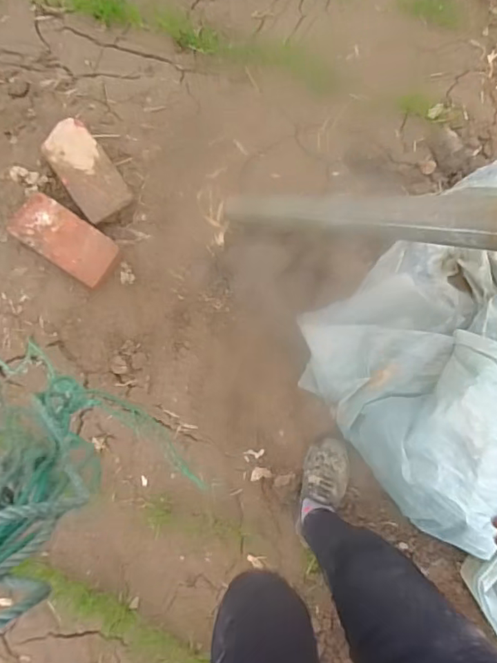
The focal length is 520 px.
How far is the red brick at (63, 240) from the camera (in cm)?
110.8
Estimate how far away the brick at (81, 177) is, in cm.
111.7
